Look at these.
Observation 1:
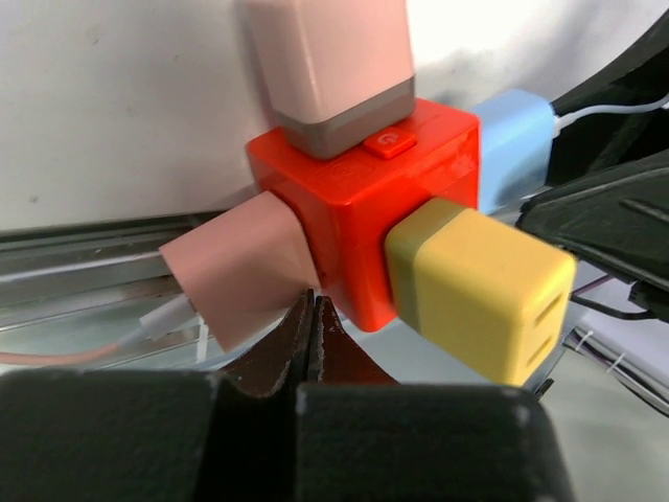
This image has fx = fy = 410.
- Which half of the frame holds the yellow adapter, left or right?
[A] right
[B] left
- [A] right
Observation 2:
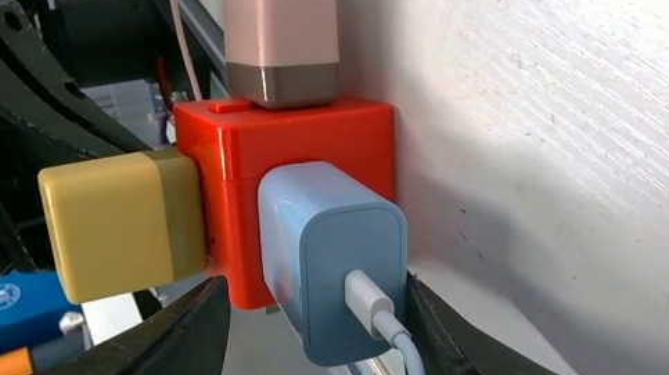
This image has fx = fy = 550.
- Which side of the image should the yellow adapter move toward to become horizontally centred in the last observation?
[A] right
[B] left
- [A] right
